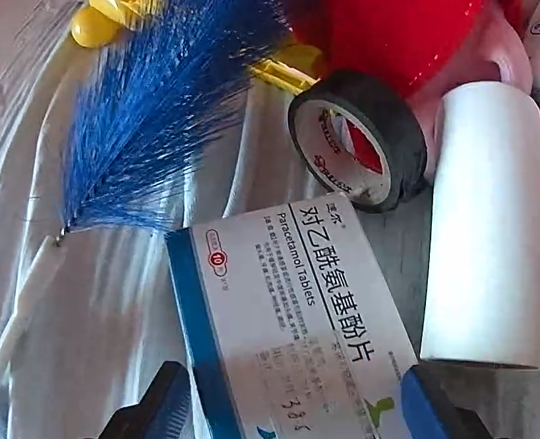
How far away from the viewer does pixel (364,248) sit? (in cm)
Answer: 13.7 centimetres
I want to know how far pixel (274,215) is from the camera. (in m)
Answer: 0.145 metres
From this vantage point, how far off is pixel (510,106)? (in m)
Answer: 0.122 metres
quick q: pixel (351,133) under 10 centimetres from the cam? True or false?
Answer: false
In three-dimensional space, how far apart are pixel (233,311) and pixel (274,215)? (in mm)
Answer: 38 millimetres
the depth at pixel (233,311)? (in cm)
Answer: 12.8 centimetres
